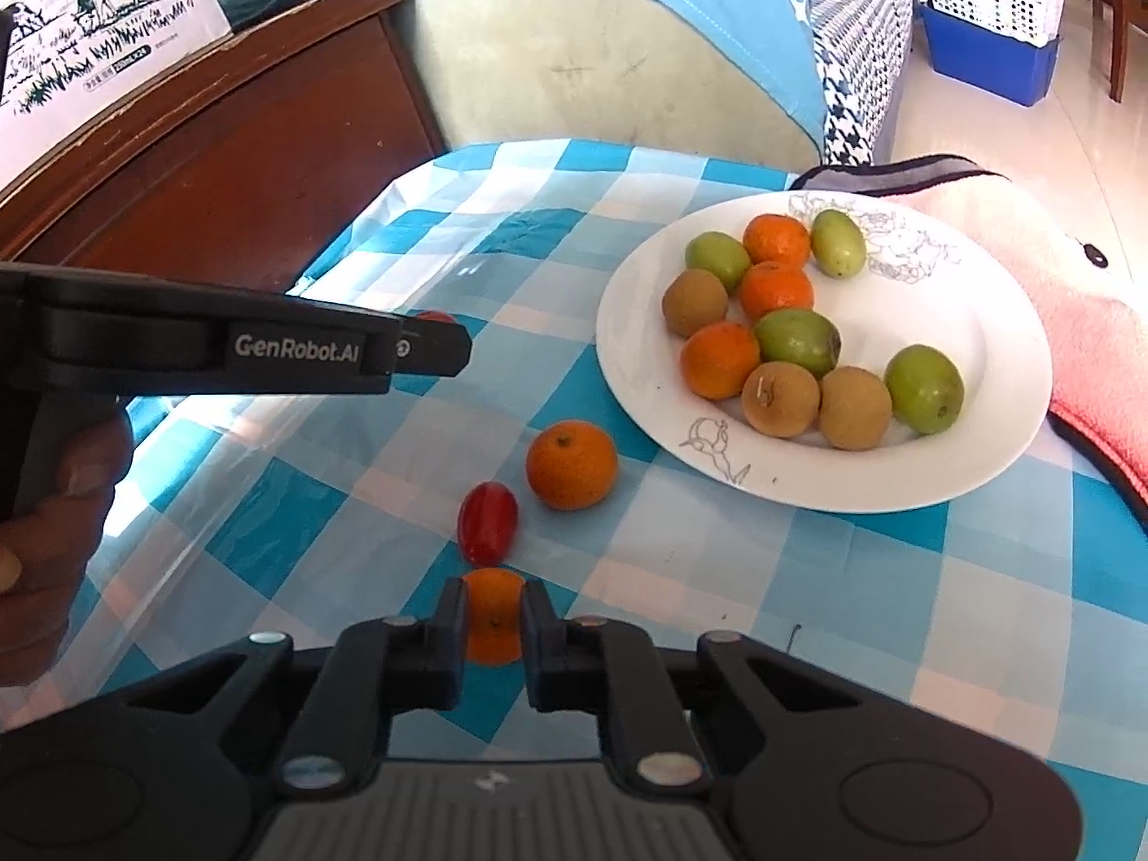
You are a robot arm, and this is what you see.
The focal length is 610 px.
Where would you grab the white plate at pixel (930, 287), its right or left side, to pull it out toward the nearest side edge of the image?
right
Of the two ends of the x-interval covering the orange at pixel (572, 463) and the green fruit at pixel (926, 386), which, right or left, is set by the green fruit at pixel (926, 386)?
right
Which thirds line could the green fruit at pixel (926, 386) reach without crossing the centre of the frame: right or left?
right
